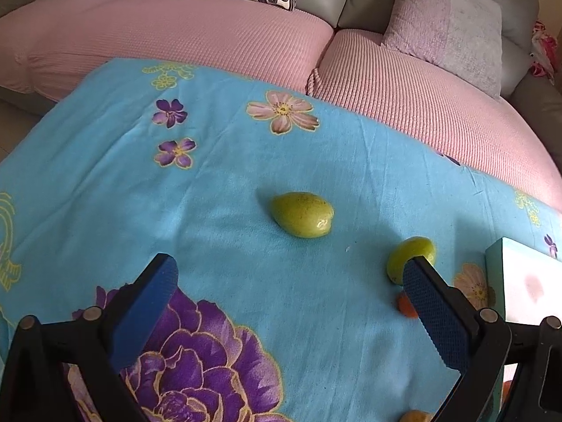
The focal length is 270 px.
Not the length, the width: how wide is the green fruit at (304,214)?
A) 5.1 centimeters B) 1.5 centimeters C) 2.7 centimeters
A) 5.1 centimeters
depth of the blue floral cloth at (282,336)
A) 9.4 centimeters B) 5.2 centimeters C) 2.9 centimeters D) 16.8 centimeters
D) 16.8 centimeters
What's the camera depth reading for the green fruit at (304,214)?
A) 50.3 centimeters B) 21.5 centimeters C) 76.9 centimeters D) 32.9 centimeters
B) 21.5 centimeters
